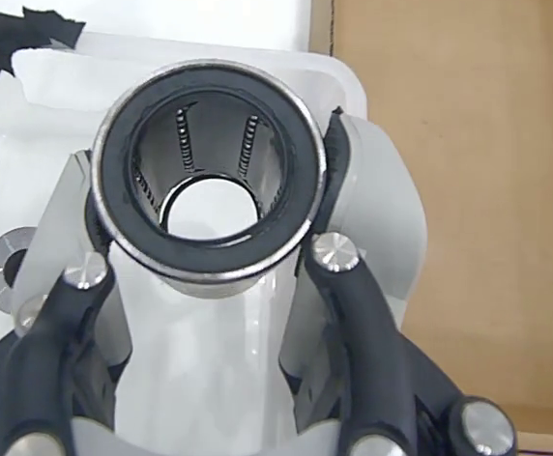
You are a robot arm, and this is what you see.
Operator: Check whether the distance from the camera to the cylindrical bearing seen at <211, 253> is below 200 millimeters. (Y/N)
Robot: Y
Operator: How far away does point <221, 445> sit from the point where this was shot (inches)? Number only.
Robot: 9.6
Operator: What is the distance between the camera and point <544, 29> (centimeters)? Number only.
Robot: 31.2
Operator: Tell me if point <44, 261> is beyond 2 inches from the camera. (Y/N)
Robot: Y
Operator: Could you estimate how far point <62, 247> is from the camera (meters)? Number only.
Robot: 0.094
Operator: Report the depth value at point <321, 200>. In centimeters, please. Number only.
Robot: 10.2
